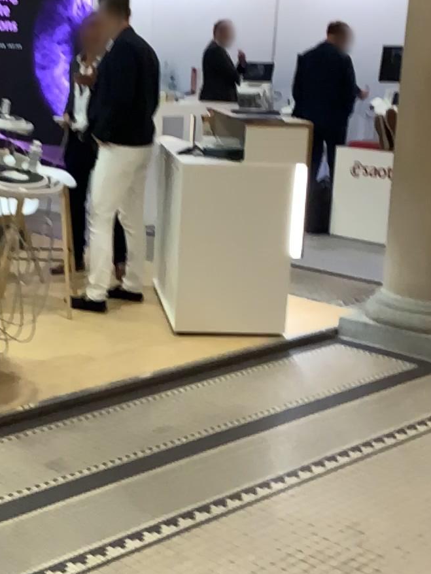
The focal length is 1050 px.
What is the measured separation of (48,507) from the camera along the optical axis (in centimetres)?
347

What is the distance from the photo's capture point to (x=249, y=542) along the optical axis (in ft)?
10.9

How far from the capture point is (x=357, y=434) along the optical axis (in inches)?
170

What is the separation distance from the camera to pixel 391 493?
3762 mm
